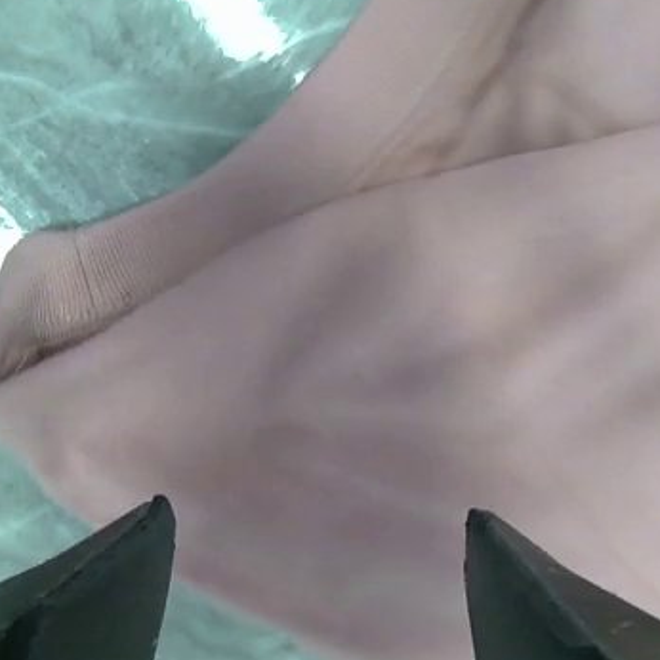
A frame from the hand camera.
sideways offset the pink cloth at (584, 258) vs gripper
Answer in millimetres. A rough figure will do.
Right by 65 mm
how far forward along the tool axis is the pink cloth relative to the finger tips
Answer in millimetres. A rough figure will do.
74 mm
